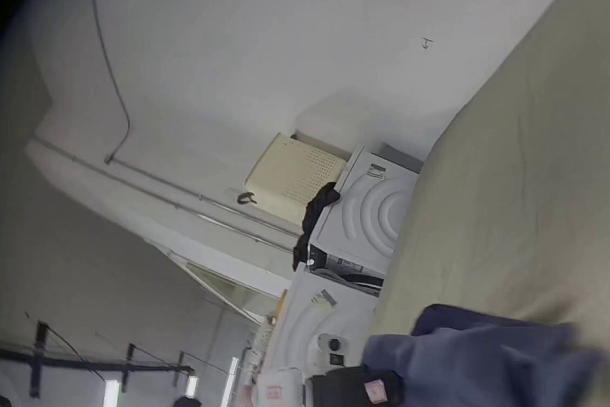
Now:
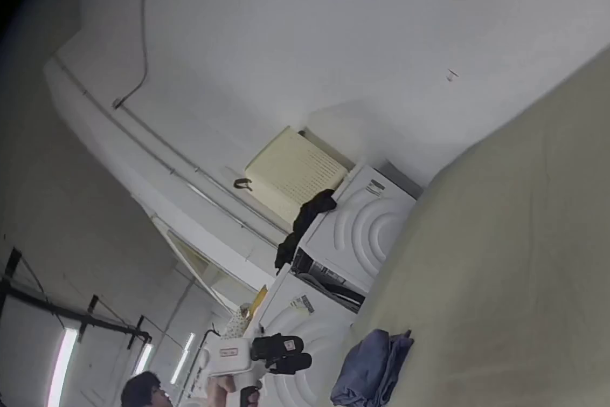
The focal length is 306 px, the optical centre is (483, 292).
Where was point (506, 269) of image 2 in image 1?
[500, 206]
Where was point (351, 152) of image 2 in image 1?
[345, 143]
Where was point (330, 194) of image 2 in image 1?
[332, 186]
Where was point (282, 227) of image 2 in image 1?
[293, 230]
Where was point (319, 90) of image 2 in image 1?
[300, 90]
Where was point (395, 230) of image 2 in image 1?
[404, 209]
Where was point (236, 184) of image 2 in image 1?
[240, 200]
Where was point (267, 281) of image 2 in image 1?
[286, 285]
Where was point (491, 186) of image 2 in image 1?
[481, 135]
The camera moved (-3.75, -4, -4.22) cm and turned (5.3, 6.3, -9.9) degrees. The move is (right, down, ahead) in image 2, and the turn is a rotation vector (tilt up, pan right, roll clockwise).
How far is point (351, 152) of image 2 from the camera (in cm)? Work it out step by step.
Match in image 1: (345, 143)
Lens distortion: too large to triangulate
Depth ≈ 145.9 cm
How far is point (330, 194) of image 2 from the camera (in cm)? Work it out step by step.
Match in image 1: (332, 186)
Lens distortion: too large to triangulate
Depth ≈ 120.6 cm
